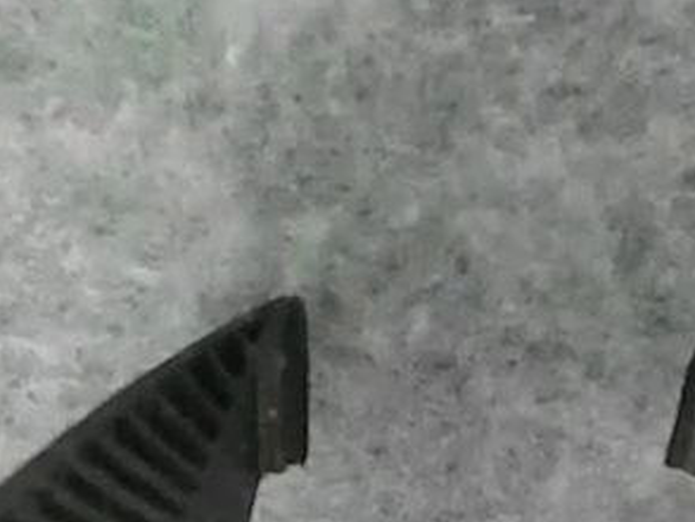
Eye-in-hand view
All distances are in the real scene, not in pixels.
- What is the Euclidean distance between point 326,17 and point 231,48?
- From point 326,17 to point 231,48 it is 0.011 m.
- Where along the depth axis is point 319,153, counting from the camera?
- Point 319,153 is at a depth of 0.118 m.
- What's the distance between point 136,271 and point 575,72?
- The actual distance between point 136,271 and point 575,72 is close to 0.054 m.
- How long would a straight line from point 570,103 to point 319,153 be?
- Point 570,103 and point 319,153 sit about 0.029 m from each other.
- How far does point 570,103 lie from the point of view of this shot?
- The distance between the lens and point 570,103 is 0.117 m.
